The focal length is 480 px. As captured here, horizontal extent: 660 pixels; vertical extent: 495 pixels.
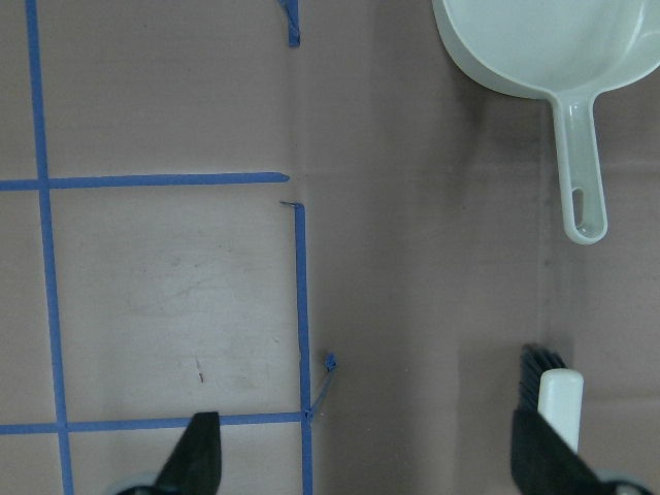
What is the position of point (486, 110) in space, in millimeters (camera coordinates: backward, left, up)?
(-458, -147, 133)

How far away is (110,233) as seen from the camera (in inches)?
18.45

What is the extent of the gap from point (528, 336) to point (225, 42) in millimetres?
410

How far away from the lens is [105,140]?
46.2 centimetres

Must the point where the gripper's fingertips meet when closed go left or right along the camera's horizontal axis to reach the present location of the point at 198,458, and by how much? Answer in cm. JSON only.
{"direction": "left", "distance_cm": 4.6}

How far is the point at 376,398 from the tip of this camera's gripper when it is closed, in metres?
0.335

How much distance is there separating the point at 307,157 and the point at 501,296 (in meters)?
0.234

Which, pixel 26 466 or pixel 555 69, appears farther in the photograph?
pixel 26 466

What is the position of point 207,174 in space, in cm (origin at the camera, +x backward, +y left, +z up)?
(-46.4, 12.1, 7.3)

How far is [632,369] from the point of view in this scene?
1.563 ft

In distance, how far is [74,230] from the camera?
1.537 feet

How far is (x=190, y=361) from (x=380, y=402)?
0.195 metres

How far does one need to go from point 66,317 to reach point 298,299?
0.760 feet

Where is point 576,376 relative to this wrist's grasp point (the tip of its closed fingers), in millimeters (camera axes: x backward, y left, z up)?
(-246, -195, -51)

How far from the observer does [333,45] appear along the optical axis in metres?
0.454

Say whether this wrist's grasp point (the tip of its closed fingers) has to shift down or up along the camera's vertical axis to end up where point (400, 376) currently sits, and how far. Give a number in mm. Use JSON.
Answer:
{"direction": "down", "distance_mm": 70}

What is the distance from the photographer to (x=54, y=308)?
47.4cm

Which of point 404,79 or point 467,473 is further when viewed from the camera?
point 467,473

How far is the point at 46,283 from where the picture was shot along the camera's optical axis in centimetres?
47.2

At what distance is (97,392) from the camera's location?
1.579 ft

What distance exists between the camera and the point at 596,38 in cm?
45.1

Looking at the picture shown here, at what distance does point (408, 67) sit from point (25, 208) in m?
0.397

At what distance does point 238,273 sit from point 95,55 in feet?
0.817

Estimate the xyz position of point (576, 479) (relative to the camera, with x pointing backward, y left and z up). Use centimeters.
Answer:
(-11.1, -5.7, -5.4)
